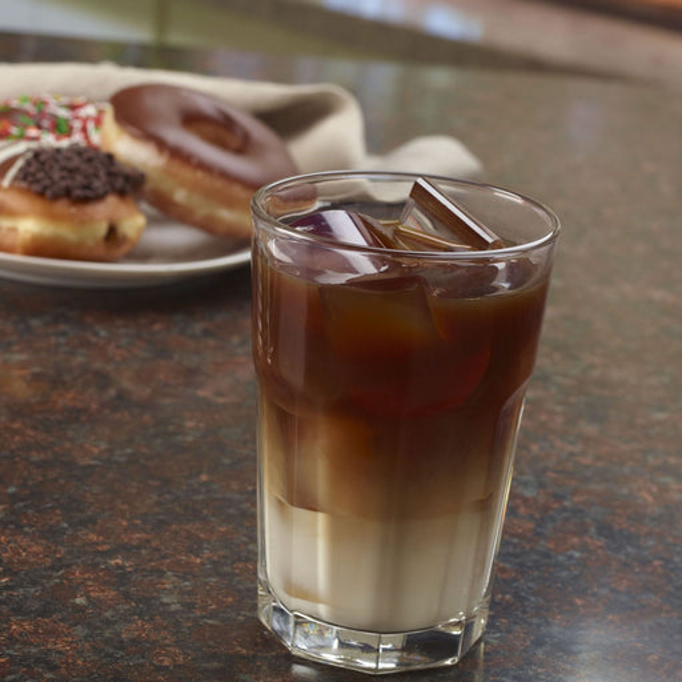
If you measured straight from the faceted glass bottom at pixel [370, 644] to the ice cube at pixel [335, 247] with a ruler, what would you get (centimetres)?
11.2
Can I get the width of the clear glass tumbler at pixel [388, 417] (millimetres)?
69
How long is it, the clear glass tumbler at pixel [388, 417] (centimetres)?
13.2
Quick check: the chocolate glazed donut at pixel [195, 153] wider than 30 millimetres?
Yep
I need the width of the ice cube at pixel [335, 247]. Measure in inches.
1.0
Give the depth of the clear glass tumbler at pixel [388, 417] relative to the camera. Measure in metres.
0.426
